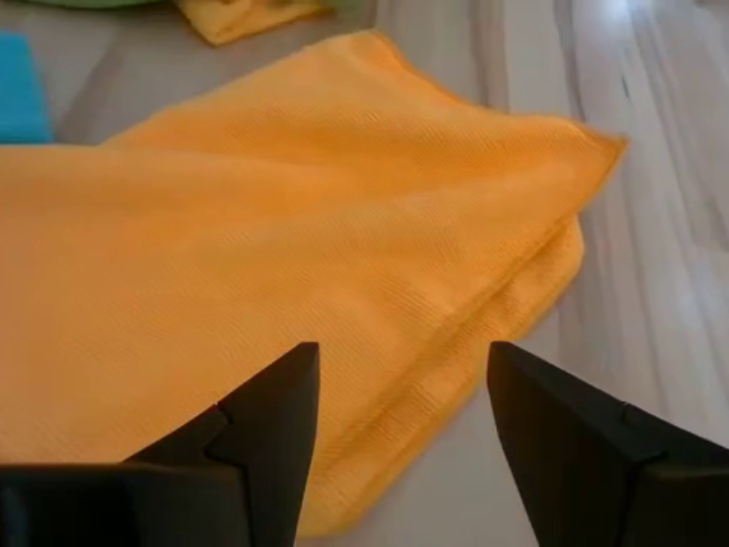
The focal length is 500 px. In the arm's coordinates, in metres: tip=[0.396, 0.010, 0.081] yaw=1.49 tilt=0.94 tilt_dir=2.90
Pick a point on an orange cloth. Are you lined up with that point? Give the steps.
Orange cloth: at (234, 228)
Spot straight below the gripper: (348, 447)
Error right in the image ≈ -0.052 m
Error up in the image ≈ 0.086 m
Image right, in the arm's axes = (cos(yaw), sin(yaw)) = (cos(1.49), sin(1.49)) = (0.081, 0.997)
Image up, in the arm's axes = (-sin(yaw), cos(yaw)) = (-0.997, 0.081)
Move = error right × image right + error up × image up = -0.052 × (0.081, 0.997) + 0.086 × (-0.997, 0.081) = (-0.090, -0.045) m
New position = tip + move = (0.396, 0.010) + (-0.090, -0.045) = (0.306, -0.035) m
Distance to move = √((-0.090)² + (-0.045)²) = 0.101 m
Lined up (within 0.02 m)? 0.101 ≥ 0.02, so no
